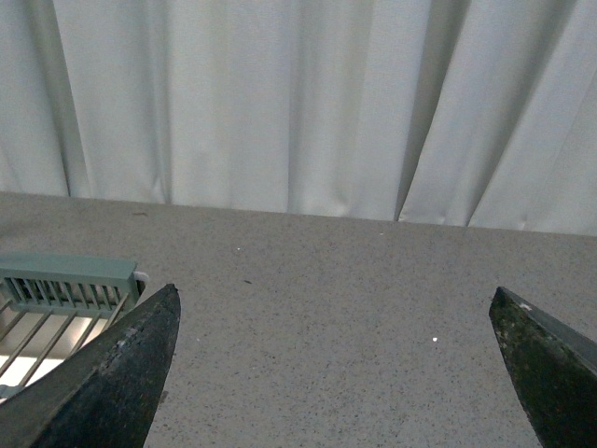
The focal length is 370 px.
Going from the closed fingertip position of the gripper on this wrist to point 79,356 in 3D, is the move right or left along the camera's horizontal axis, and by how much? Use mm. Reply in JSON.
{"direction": "left", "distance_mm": 51}

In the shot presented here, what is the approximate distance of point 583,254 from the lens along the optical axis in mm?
608

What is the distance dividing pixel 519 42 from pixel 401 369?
1.480 ft

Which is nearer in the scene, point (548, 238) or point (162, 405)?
point (162, 405)

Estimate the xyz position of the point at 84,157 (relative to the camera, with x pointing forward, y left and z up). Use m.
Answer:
(0.599, 0.346, 0.117)

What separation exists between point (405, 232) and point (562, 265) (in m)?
0.25

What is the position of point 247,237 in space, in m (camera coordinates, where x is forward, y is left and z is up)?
(0.583, 0.079, -0.012)

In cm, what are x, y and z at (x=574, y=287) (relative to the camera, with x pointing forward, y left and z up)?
(53.6, -40.1, -8.5)

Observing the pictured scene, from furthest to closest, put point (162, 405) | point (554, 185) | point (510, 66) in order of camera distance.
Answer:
1. point (554, 185)
2. point (510, 66)
3. point (162, 405)

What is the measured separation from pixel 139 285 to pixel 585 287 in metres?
0.63

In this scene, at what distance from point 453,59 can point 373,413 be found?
44.1cm

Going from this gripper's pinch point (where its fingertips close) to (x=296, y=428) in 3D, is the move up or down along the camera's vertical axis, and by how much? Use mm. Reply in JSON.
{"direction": "down", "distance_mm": 162}

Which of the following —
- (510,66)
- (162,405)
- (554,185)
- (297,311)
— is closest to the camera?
(162,405)

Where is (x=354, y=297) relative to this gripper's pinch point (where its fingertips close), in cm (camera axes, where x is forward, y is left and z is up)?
(38.7, -6.5, -6.7)

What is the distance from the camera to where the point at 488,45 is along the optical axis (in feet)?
1.58

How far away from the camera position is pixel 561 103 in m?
0.52

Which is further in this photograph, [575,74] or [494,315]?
[575,74]

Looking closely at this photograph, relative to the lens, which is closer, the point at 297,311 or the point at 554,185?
the point at 297,311

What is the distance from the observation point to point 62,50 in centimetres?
52.8

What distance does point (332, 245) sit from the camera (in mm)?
579

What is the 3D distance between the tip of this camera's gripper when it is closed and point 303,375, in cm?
31.3

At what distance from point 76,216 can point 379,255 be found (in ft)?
1.60

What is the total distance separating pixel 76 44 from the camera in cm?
50.3

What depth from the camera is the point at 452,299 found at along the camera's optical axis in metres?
0.50

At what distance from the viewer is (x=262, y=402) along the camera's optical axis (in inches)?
14.14

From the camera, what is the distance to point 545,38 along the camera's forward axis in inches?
19.23

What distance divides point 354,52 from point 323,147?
0.471ft
